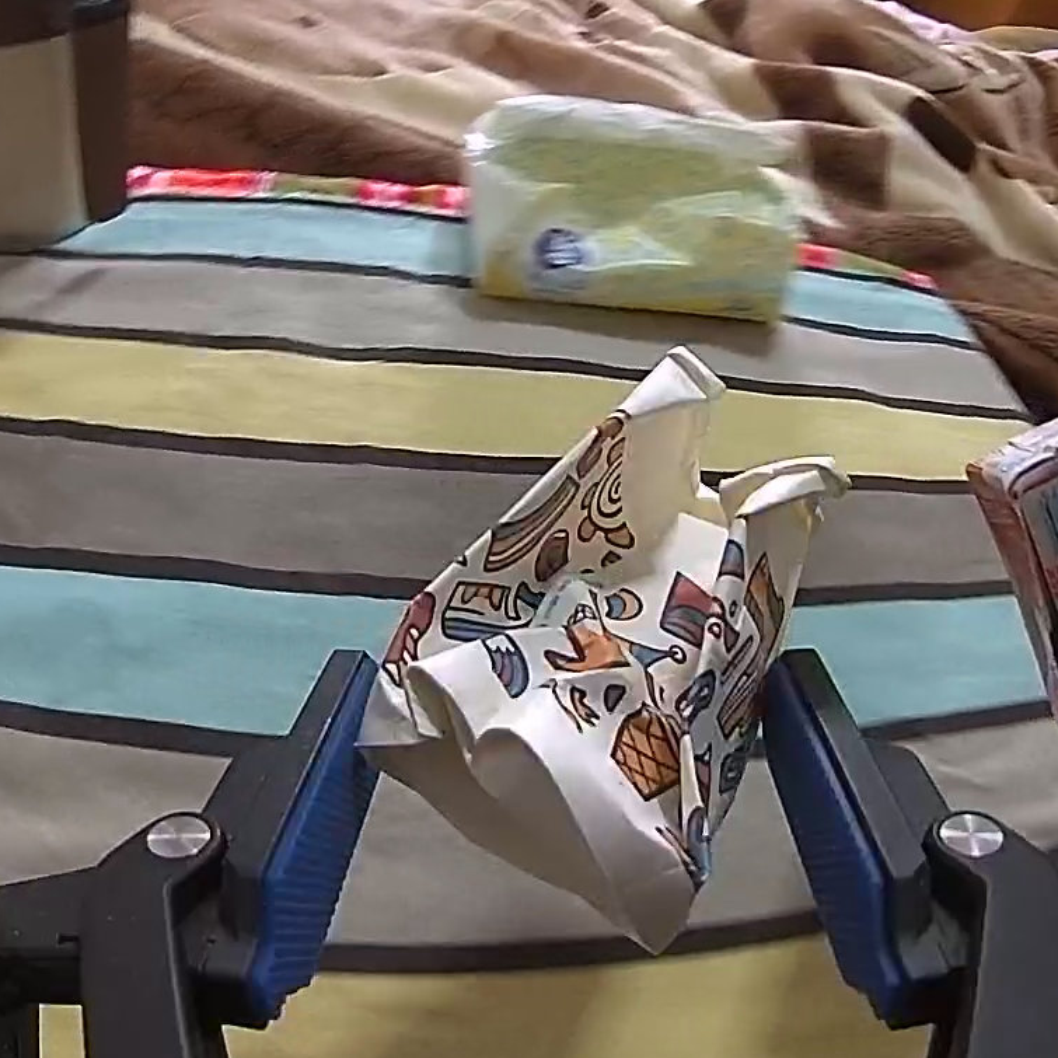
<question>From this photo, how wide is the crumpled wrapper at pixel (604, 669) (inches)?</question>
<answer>1.7 inches, roughly.</answer>
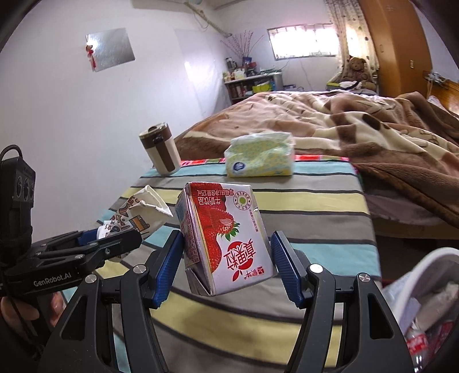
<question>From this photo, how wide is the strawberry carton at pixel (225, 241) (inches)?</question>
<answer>2.1 inches, roughly.</answer>
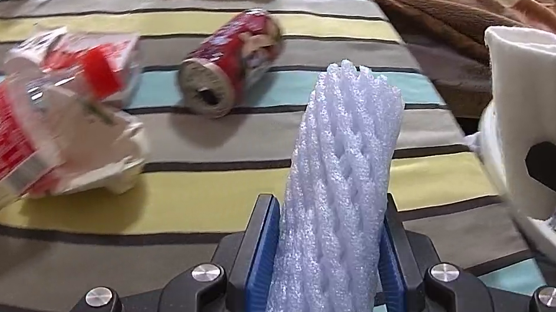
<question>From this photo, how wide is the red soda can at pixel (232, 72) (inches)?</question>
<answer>1.8 inches, roughly.</answer>
